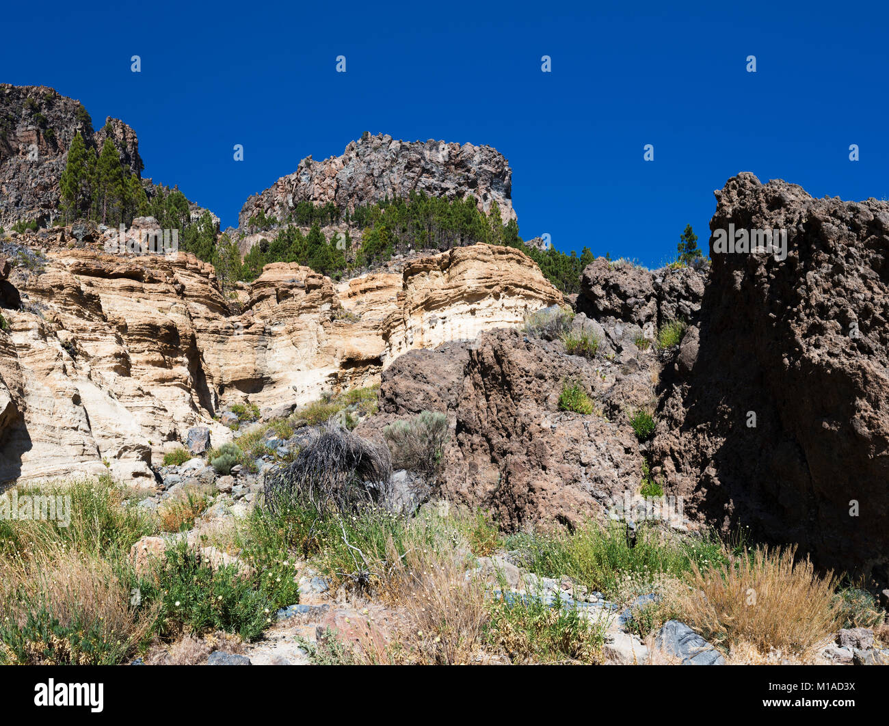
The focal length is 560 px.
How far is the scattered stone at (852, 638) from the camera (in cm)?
450.8
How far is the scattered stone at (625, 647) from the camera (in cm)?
446.1
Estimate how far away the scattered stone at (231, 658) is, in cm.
434.4
